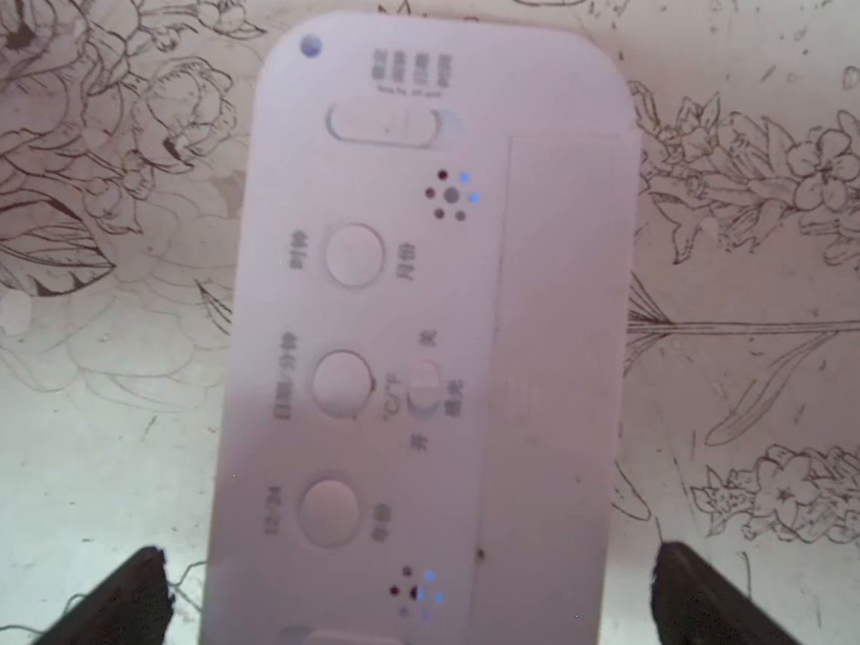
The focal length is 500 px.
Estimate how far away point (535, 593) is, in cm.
9.4
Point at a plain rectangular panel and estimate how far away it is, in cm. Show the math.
Location: (557, 357)
Edge pixels: (491, 401), (617, 412)
Size in the image = √((617 − 491)² + (412 − 401)²) = 126 px
Physical size ≈ 2.4 cm
Depth = focal length × physical size / size in the image = 500 × 2.4 / 126 = 9.5 cm
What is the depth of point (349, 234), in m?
0.096
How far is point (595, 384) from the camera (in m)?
0.095
